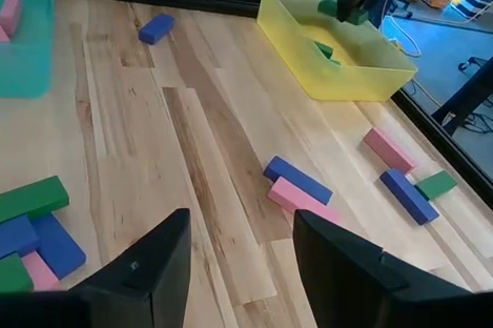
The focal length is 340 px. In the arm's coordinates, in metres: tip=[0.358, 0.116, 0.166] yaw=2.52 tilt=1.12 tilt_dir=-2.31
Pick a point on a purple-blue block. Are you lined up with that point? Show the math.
Purple-blue block: at (412, 200)
Going straight down, the gripper lands: below the image
Gap right in the image ≈ 0.267 m
Gap up in the image ≈ 0.185 m
Image right, in the arm's axes = (cos(yaw), sin(yaw)) = (cos(2.52), sin(2.52)) = (-0.813, 0.582)
Image up, in the arm's axes = (-sin(yaw), cos(yaw)) = (-0.582, -0.813)
Move = gap right × image right + gap up × image up = 0.267 × (-0.813, 0.582) + 0.185 × (-0.582, -0.813) = (-0.325, 0.005) m
New position = tip + move = (0.358, 0.116) + (-0.325, 0.005) = (0.033, 0.121) m
Length of the move = √((-0.325)² + 0.005²) = 0.325 m
Lined up (within 0.02 m)? 0.325 ≥ 0.02, so no
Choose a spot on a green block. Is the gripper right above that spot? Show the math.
Green block: at (34, 200)
Going straight down, the gripper lands: below the image
Gap right in the image ≈ -0.120 m
Gap up in the image ≈ 0.091 m
Image right, in the arm's axes = (cos(yaw), sin(yaw)) = (cos(2.52), sin(2.52)) = (-0.813, 0.582)
Image up, in the arm's axes = (-sin(yaw), cos(yaw)) = (-0.582, -0.813)
Move = gap right × image right + gap up × image up = -0.120 × (-0.813, 0.582) + 0.091 × (-0.582, -0.813) = (0.045, -0.144) m
New position = tip + move = (0.358, 0.116) + (0.045, -0.144) = (0.403, -0.028) m
Length of the move = √(0.045² + (-0.144)²) = 0.151 m
Lined up (within 0.02 m)? 0.151 ≥ 0.02, so no
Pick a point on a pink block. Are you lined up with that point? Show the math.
Pink block: at (288, 196)
Going straight down, the gripper lands: below the image
Gap right in the image ≈ 0.101 m
Gap up in the image ≈ 0.155 m
Image right, in the arm's axes = (cos(yaw), sin(yaw)) = (cos(2.52), sin(2.52)) = (-0.813, 0.582)
Image up, in the arm's axes = (-sin(yaw), cos(yaw)) = (-0.582, -0.813)
Move = gap right × image right + gap up × image up = 0.101 × (-0.813, 0.582) + 0.155 × (-0.582, -0.813) = (-0.172, -0.067) m
New position = tip + move = (0.358, 0.116) + (-0.172, -0.067) = (0.186, 0.049) m
Length of the move = √((-0.172)² + (-0.067)²) = 0.185 m
Lined up (within 0.02 m)? 0.185 ≥ 0.02, so no
